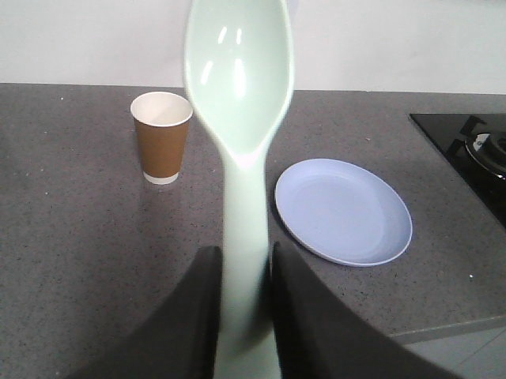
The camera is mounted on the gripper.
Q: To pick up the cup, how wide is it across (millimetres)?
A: 74
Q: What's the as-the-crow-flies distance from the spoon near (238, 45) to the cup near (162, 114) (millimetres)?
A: 484
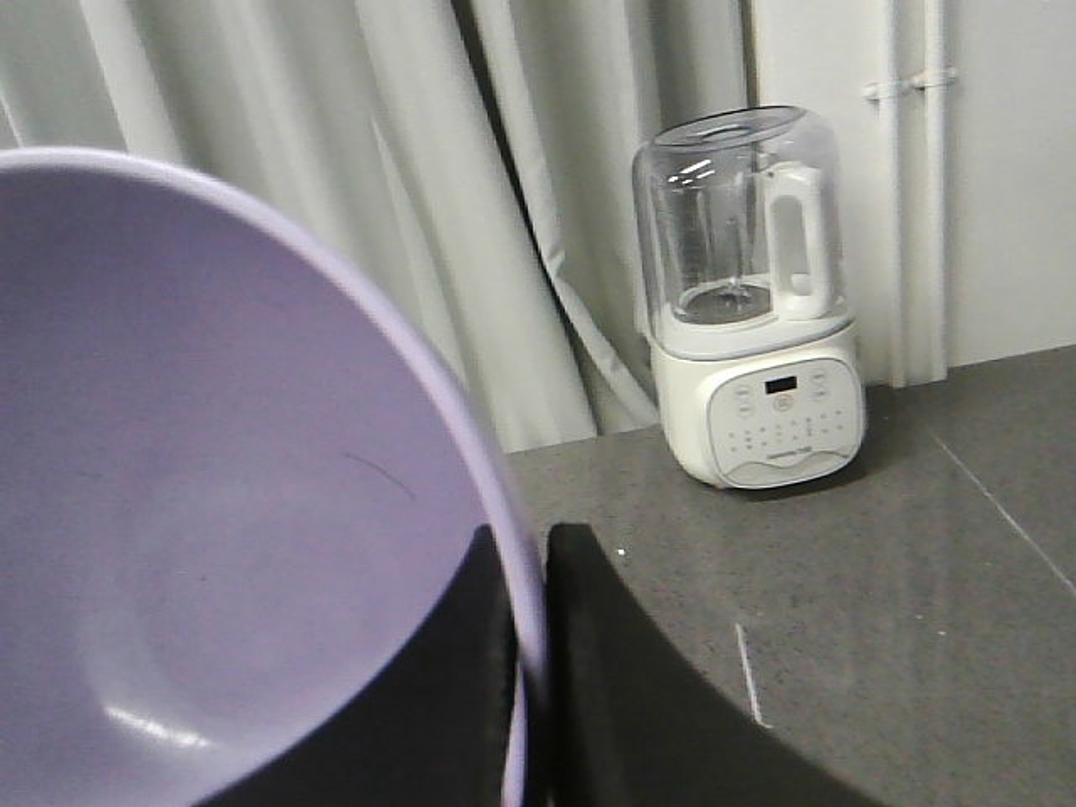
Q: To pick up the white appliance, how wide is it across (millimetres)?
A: 211
